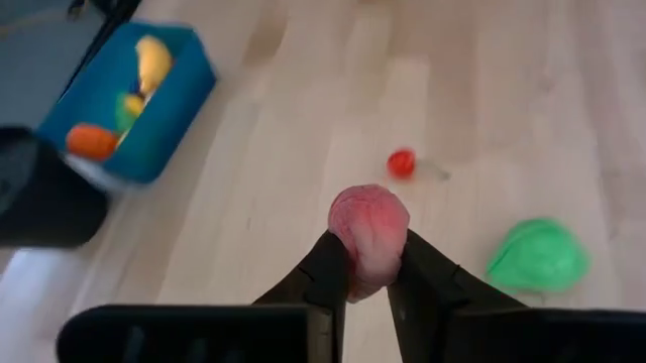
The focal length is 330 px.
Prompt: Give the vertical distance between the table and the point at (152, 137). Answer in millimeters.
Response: 29 mm

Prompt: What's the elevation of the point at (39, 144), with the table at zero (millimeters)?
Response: 86 mm

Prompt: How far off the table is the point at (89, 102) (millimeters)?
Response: 28 mm

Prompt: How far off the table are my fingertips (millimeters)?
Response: 173 mm

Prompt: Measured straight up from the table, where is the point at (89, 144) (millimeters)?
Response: 57 mm

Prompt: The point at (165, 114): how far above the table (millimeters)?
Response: 31 mm

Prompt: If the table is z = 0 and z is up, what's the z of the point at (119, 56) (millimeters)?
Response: 38 mm

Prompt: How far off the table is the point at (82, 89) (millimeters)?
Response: 44 mm

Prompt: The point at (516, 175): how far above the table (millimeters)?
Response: 0 mm

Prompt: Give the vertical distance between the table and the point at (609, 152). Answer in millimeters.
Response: 0 mm

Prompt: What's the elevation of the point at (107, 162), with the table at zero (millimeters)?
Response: 46 mm

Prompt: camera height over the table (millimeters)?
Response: 279 mm

